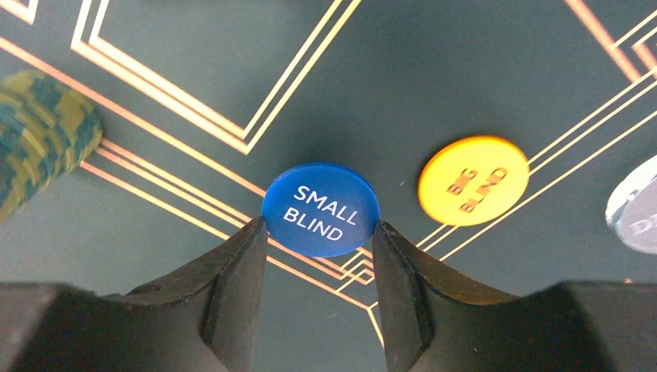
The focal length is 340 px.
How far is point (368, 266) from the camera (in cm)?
19.8
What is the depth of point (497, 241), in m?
0.18
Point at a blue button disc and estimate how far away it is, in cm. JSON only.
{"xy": [320, 203], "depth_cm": 13.6}
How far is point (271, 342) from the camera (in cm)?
25.2
